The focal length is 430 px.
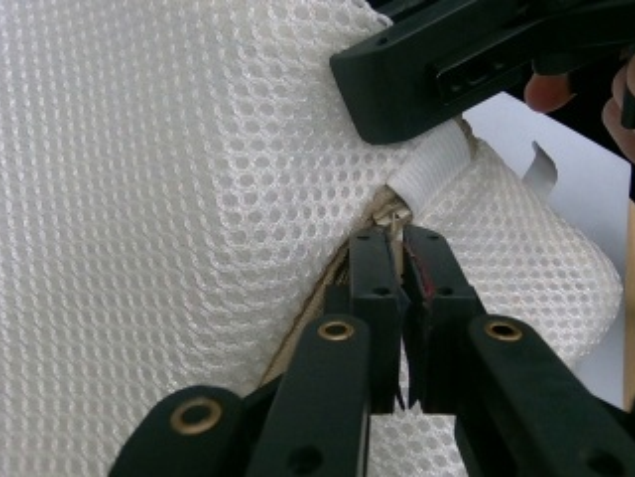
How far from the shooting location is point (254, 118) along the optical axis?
0.134 m

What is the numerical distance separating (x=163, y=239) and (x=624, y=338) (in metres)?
0.236

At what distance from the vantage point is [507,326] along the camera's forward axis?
69 mm

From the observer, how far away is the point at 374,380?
0.079m

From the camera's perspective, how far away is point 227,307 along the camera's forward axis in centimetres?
12.7

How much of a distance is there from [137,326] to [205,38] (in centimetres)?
9.0

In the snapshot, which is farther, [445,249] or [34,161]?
[34,161]

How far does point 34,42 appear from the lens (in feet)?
0.485

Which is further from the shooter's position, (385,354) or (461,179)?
(461,179)

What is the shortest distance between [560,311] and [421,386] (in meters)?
0.096

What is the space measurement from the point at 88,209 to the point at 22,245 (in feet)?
0.074

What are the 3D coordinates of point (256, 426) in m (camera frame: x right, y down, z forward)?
(-0.009, 0.027, 0.064)

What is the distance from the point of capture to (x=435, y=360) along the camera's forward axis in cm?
7.6

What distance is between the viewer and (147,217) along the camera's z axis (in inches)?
5.44

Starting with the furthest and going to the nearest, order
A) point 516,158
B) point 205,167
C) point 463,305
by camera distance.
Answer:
point 516,158 → point 205,167 → point 463,305

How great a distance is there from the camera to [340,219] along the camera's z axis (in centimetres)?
14.0

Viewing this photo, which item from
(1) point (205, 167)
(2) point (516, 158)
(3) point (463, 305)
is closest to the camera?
(3) point (463, 305)

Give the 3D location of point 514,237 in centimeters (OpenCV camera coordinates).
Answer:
(7.6, 0.0, 15.9)

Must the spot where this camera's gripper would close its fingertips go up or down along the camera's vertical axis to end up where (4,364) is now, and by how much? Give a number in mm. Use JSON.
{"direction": "down", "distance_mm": 30}

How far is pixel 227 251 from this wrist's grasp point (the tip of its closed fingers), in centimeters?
5.0

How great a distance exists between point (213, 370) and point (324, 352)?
0.064m

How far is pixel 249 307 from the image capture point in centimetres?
12.2

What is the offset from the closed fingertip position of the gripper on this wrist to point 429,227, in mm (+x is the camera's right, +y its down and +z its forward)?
(21, -11, 38)

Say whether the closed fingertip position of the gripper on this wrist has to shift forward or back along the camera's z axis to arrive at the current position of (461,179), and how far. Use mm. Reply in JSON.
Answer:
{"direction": "forward", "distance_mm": 46}

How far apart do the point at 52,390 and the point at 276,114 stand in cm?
10.8

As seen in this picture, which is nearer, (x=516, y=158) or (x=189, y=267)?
(x=189, y=267)

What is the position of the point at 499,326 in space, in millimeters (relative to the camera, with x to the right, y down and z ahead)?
(30, 15, 69)
